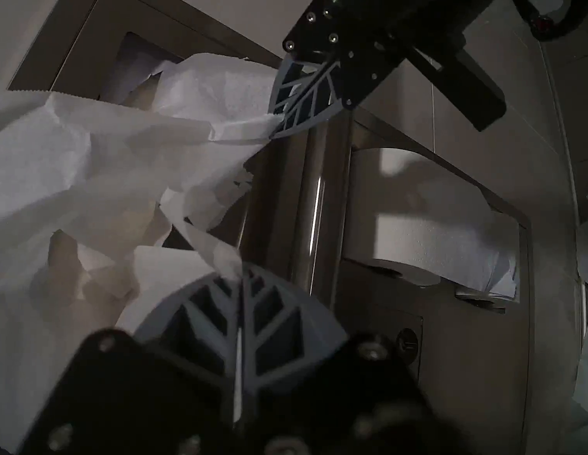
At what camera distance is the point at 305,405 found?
6.7cm

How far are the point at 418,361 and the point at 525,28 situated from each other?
1036mm

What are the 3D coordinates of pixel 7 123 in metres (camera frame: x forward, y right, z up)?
(0.151, -0.135, 0.046)

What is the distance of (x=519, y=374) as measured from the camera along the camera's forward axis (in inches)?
23.00

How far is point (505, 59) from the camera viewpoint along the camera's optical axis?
2.643 feet

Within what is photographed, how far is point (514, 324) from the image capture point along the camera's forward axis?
1.943 ft

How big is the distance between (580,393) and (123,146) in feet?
3.12

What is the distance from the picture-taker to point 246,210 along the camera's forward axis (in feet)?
1.08

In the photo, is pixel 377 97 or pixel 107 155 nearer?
pixel 107 155

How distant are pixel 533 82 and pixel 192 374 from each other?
1108 millimetres

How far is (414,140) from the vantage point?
1.664ft

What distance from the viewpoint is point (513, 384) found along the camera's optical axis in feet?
1.86

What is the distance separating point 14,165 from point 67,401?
0.14 meters

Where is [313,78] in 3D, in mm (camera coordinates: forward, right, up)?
(193, 13, 77)

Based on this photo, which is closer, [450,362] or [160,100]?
[160,100]

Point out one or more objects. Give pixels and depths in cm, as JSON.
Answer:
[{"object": "stretched paper", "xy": [46, 169], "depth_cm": 15.6}]

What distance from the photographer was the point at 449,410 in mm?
460

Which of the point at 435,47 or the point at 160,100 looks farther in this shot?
the point at 160,100
